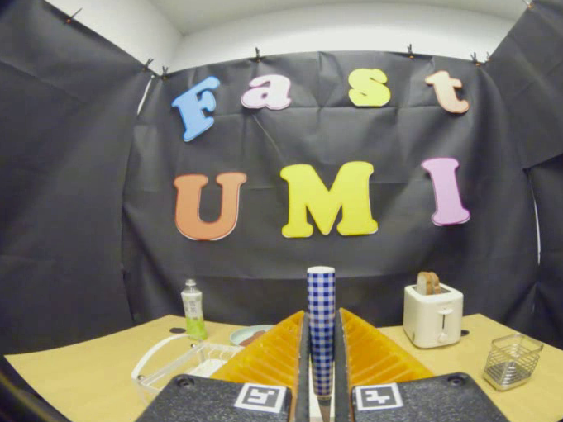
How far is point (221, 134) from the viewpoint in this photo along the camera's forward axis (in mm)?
1071

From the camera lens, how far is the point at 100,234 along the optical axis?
886mm

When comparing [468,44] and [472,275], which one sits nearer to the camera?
[472,275]

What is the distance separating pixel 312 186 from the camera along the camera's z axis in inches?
38.20

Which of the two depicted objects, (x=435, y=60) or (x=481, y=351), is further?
(x=435, y=60)

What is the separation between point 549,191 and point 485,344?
2.496 ft

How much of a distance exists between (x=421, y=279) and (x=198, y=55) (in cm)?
210.5

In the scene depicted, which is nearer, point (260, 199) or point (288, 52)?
point (260, 199)

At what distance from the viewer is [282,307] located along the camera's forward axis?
902mm

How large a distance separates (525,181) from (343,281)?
0.930 metres

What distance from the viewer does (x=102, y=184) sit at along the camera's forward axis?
0.923 meters

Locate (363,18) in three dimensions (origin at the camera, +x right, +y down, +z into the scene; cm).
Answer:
(49.7, -156.4, 131.9)

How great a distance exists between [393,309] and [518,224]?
662 mm

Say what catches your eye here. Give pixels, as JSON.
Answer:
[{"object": "white dish rack", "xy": [174, 362]}, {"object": "tabletop", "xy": [83, 379]}, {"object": "wire basket", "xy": [511, 360]}]

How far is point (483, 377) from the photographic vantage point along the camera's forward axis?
28.2 centimetres

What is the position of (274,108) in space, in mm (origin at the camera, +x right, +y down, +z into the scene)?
(-44, -494, 1051)

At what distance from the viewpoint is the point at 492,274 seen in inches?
30.16

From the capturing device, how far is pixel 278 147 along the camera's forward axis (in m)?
1.019
